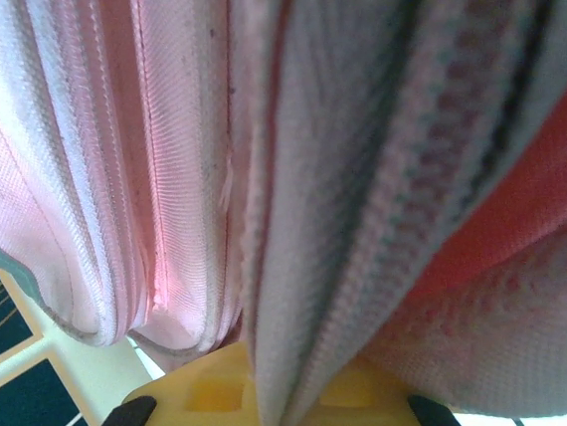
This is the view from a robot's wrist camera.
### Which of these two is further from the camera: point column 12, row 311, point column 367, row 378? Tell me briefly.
My answer is point column 12, row 311.

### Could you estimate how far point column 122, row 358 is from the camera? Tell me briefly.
I'd say 26.5 in.

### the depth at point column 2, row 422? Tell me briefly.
Roughly 22.5 in from the viewpoint.

